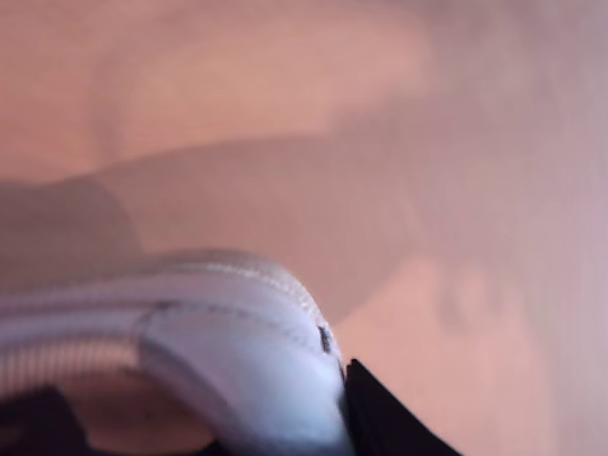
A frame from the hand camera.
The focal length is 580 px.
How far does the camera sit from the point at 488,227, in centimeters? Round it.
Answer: I'd estimate 26 centimeters.
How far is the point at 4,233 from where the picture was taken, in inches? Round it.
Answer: 9 inches.
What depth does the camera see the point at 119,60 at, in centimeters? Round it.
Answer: Around 23 centimeters.
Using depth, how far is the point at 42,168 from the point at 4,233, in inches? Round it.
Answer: About 1 inch.
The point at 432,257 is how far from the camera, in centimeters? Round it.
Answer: It's roughly 26 centimeters from the lens.
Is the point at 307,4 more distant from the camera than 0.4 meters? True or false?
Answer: false
